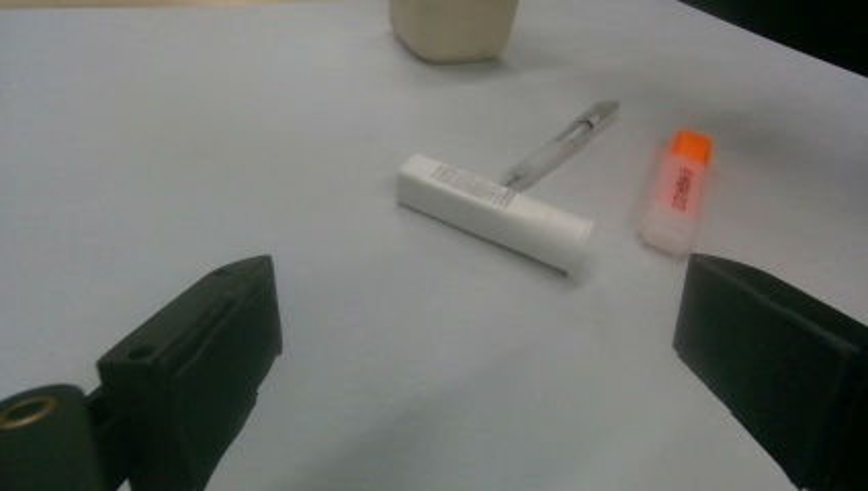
will need to grip the white tube located at (445, 191), how wide is it
Answer: 0.024 m.
Could you tell me how long the white tube located at (445, 191) is in the real world?
Answer: 0.086 m.
Which sits closer to the camera, the highlighter located at (670, 219) or the pen, in this frame?
Answer: The highlighter.
Distance between the highlighter located at (670, 219) and the pen located at (553, 154) please
Answer: 0.076 m.
